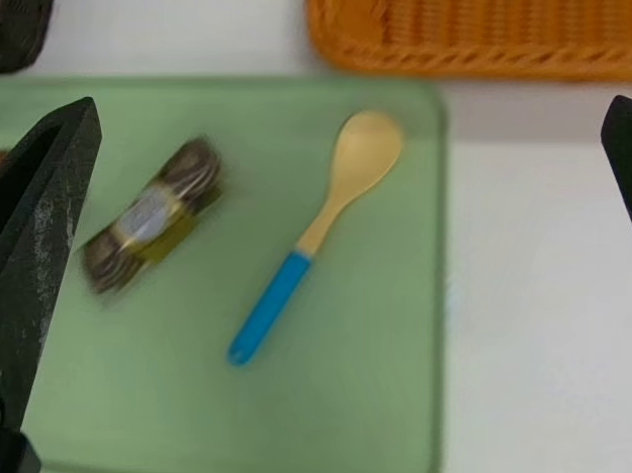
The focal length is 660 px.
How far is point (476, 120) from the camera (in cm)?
43.3
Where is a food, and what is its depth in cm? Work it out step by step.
Position in the image: (155, 214)
Edge pixels: (91, 285), (219, 156)
Apparent span = √((219 − 91)² + (285 − 156)²) = 182 px
Real span ≈ 11.4 cm
Distance from the camera = focal length × real span ÷ apparent span = 660 × 11.4 ÷ 182 = 41.3 cm
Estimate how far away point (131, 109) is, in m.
0.483
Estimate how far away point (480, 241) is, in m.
0.403
